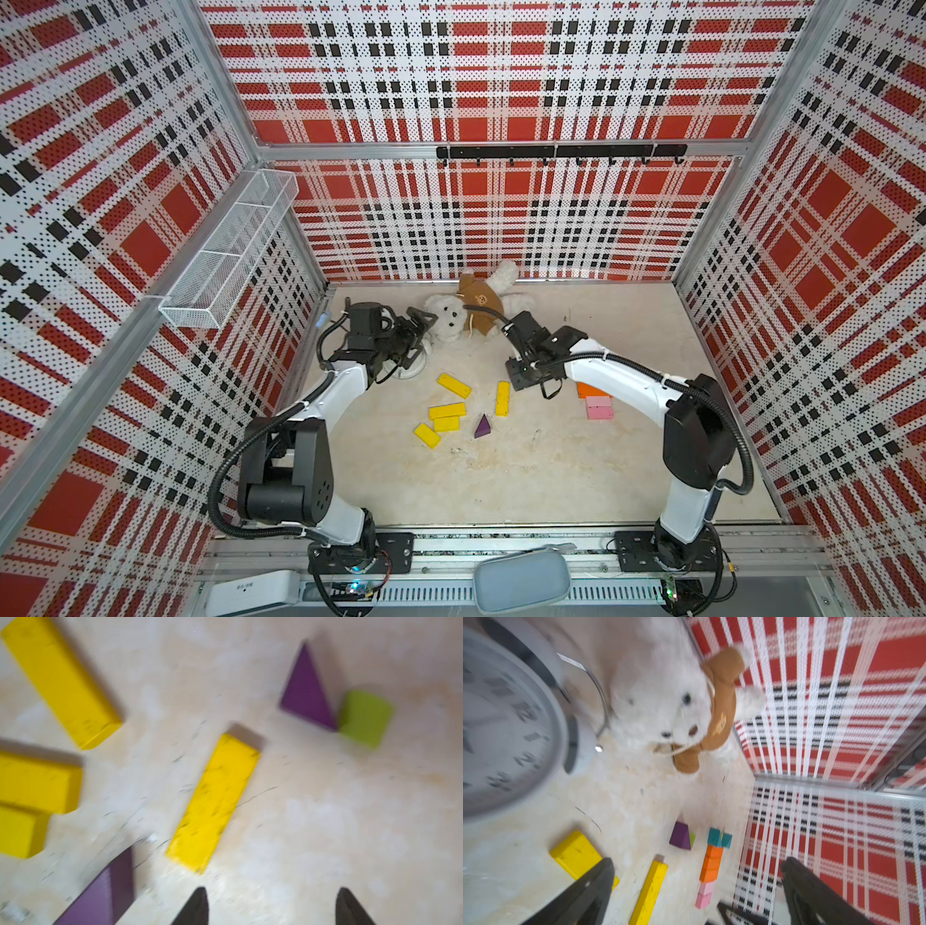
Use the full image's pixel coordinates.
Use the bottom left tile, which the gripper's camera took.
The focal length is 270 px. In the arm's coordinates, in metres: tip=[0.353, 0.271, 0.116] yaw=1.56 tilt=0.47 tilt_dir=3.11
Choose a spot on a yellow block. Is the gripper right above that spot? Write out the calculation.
Yellow block: at (213, 802)
Going straight down, the gripper lands at: (263, 826)
Offset right in the picture ≈ -0.034 m
Offset up in the picture ≈ 0.019 m
Picture right, in the arm's axes = (cos(yaw), sin(yaw)) = (cos(1.56), sin(1.56)) = (0.011, 1.000)
Picture up, in the arm's axes = (-sin(yaw), cos(yaw)) = (-1.000, 0.011)
Move = offset right * picture right + offset up * picture up = -0.034 * (0.011, 1.000) + 0.019 * (-1.000, 0.011) = (-0.019, -0.034) m
New position = tip + move = (0.353, 0.271) + (-0.019, -0.034) = (0.334, 0.237) m
Length of the move = sqrt((-0.019)^2 + (-0.034)^2) = 0.039 m
Lined up (within 0.02 m)? 0.039 >= 0.02, so no
